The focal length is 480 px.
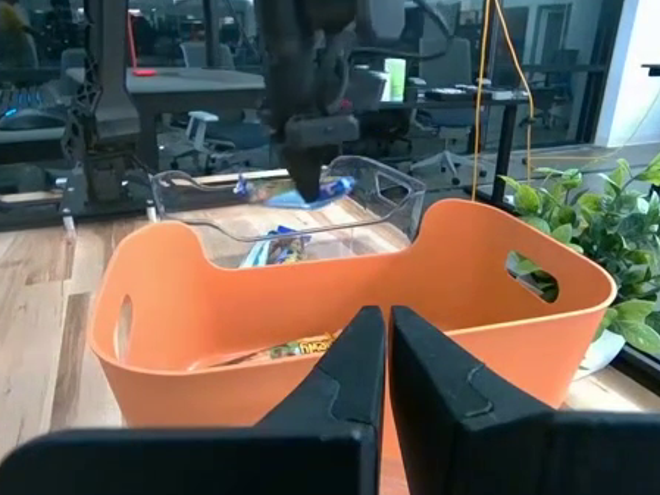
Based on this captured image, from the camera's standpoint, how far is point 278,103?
432 mm

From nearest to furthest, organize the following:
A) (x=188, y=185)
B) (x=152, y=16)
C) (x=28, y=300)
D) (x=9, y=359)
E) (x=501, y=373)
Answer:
1. (x=501, y=373)
2. (x=9, y=359)
3. (x=28, y=300)
4. (x=188, y=185)
5. (x=152, y=16)

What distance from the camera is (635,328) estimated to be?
305 mm

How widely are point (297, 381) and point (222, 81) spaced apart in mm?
1206

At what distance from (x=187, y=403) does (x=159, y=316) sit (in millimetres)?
145

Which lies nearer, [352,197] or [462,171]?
[352,197]

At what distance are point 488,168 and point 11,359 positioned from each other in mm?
3560

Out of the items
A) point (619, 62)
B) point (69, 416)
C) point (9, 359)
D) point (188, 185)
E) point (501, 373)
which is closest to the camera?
point (501, 373)

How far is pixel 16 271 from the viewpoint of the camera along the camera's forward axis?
550mm

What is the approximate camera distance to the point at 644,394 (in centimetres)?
35.4

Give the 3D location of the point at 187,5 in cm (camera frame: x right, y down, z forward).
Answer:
(-94.0, -160.2, 312.2)

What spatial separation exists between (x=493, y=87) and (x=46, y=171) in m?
2.806

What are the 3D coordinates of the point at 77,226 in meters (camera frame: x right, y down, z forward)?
(-0.360, -0.030, 0.684)

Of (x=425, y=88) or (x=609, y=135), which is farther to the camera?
(x=609, y=135)

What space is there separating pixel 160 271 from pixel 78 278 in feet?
0.851

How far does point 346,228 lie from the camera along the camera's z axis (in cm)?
66.1

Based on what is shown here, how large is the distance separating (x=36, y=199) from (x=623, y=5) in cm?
526.6

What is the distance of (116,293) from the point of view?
26.7 cm

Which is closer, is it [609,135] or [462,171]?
[462,171]

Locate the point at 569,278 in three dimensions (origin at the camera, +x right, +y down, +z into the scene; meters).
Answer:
(0.152, 0.020, 0.299)

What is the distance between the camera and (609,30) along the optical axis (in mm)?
4396

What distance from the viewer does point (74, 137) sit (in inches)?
25.43

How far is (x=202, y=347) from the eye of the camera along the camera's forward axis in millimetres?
380
